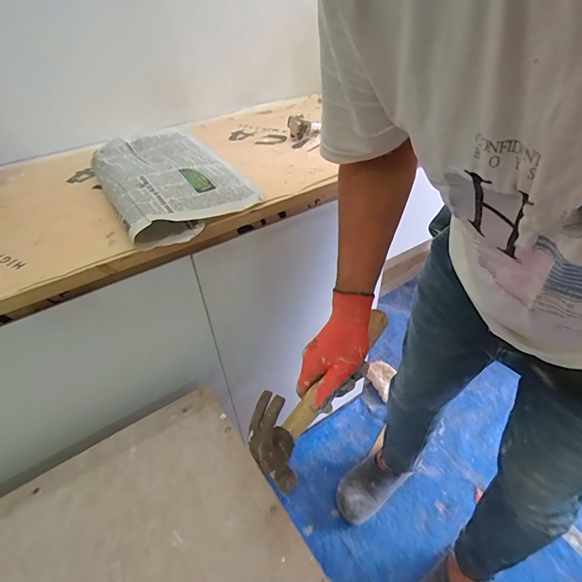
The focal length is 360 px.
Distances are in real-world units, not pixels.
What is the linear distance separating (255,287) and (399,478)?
2.481ft

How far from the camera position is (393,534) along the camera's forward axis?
0.941m

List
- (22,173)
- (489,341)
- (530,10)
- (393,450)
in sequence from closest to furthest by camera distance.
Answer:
(530,10) < (489,341) < (22,173) < (393,450)

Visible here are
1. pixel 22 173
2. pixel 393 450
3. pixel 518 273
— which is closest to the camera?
pixel 518 273

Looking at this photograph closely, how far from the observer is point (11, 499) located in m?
0.470

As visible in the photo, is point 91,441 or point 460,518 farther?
point 460,518

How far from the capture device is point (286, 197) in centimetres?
53.6

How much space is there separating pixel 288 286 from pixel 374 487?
0.670m

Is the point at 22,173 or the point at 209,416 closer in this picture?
the point at 209,416

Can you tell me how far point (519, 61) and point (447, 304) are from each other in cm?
42.6

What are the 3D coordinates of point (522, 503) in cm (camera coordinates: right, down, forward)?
(37.4, 34.4, 58.4)

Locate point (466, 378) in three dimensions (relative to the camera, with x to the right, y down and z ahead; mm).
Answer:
(313, 156, 642)

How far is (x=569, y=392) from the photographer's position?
423 millimetres

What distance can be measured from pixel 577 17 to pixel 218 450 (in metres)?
0.545

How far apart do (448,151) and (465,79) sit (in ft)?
0.167

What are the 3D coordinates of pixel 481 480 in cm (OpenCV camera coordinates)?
(53.9, 53.8, 102.2)

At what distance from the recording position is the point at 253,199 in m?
0.519

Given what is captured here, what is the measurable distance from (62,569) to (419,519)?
0.870 m

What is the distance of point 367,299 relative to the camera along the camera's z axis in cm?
47.8

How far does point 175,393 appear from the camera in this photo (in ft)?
2.099

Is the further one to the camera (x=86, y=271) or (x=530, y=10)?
(x=86, y=271)

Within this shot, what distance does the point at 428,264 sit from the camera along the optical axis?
60.2cm

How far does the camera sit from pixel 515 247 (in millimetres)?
286
